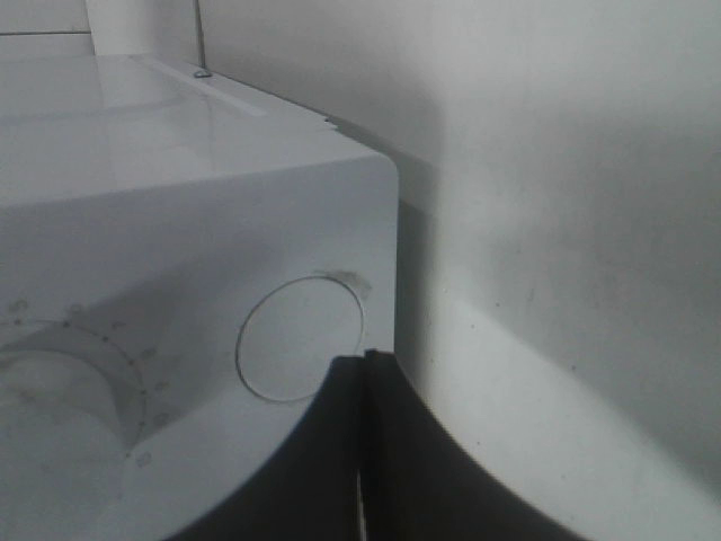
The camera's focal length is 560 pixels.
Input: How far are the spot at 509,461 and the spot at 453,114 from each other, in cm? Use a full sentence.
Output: The Euclidean distance from the spot at 509,461 to the spot at 453,114 measures 9.3 centimeters.
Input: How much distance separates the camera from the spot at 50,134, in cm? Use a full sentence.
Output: Looking through the camera, the spot at 50,134 is about 15.2 centimeters away.
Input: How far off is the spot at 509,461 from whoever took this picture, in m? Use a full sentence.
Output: The z-distance from the camera to the spot at 509,461 is 0.151 meters.
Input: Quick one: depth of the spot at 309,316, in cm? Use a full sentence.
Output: From the lens, the spot at 309,316 is about 14.2 centimeters away.
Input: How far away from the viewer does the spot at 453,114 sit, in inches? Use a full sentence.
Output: Measured from the camera, the spot at 453,114 is 5.7 inches away.
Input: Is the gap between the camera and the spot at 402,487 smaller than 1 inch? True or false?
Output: false
